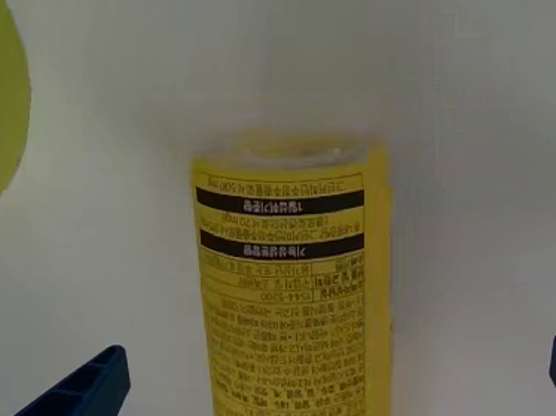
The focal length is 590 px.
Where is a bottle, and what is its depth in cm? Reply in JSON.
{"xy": [295, 265], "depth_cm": 16.1}
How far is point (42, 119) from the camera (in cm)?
25.6
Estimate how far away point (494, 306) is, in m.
0.208
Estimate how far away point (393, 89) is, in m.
0.199
